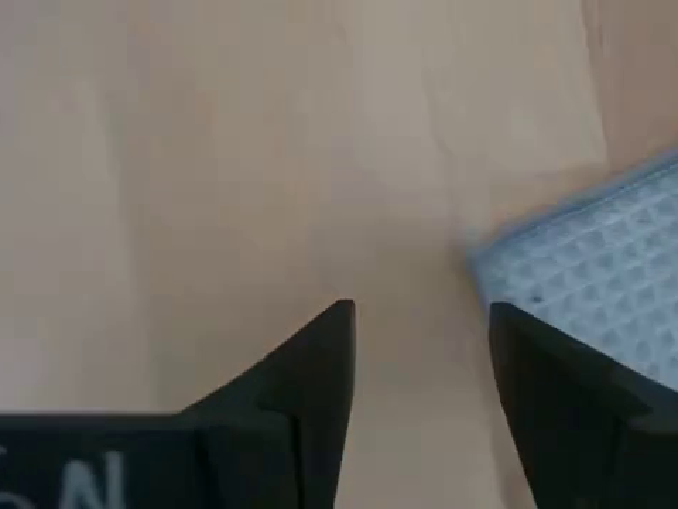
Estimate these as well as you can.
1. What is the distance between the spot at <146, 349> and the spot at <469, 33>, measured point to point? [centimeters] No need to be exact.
Close to 13 centimeters.
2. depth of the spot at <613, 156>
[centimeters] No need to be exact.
Its depth is about 13 centimeters.
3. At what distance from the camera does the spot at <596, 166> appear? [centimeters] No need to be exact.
That's 13 centimeters.
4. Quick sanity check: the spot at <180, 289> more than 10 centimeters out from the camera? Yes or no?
yes
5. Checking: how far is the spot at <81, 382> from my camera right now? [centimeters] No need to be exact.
About 14 centimeters from the camera.
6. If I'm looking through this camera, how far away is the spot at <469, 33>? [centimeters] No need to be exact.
The camera is 13 centimeters from the spot at <469, 33>.
